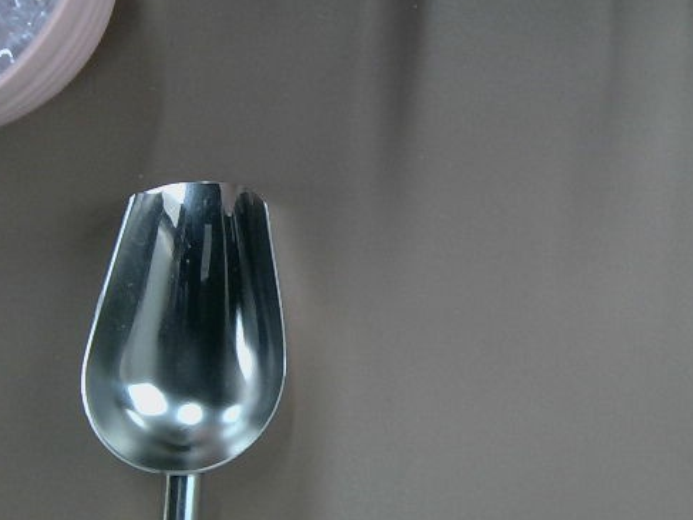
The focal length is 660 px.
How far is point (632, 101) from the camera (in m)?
0.36
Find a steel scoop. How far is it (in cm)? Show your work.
Pixel: (182, 332)
Edges: (81, 383), (263, 429)
Size in the image = √((263 - 81)² + (429 - 383)²) = 188 px
Actual size ≈ 9.0 cm
Depth = focal length · actual size / size in the image = 660 · 9.0 / 188 = 31.6 cm
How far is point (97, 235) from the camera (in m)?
0.35
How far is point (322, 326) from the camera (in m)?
0.36
